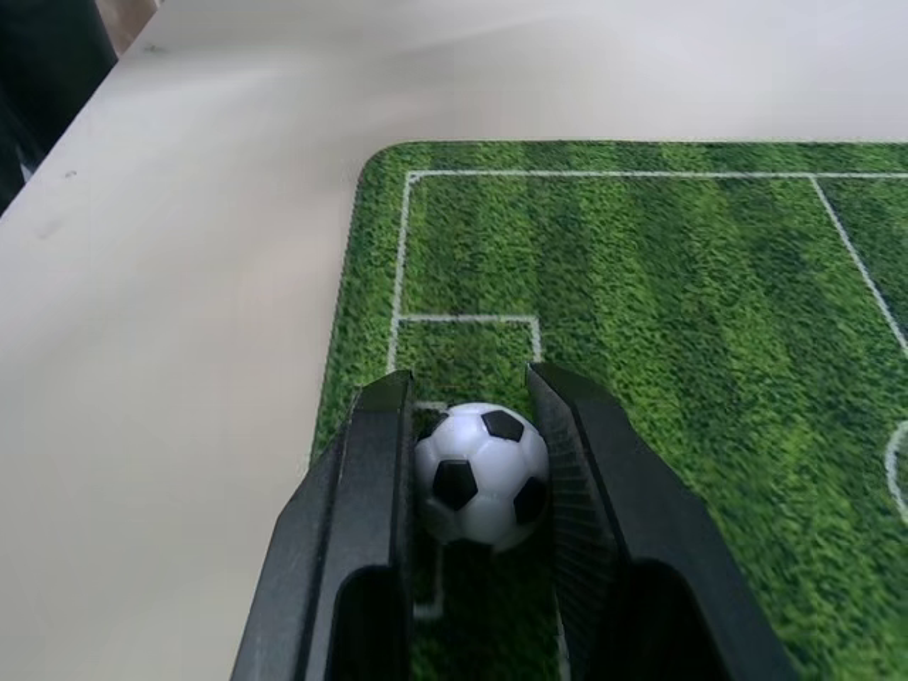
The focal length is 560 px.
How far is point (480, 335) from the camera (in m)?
0.119
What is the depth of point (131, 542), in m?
0.098
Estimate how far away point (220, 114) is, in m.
0.171
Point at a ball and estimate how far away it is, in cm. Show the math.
Pixel: (484, 454)
Edge pixels: (481, 403), (481, 542)
Apparent span = 542 - 403 = 139 px
Actual span ≈ 2.1 cm
Depth = focal length * actual span / apparent span = 560 * 2.1 / 139 = 8.5 cm
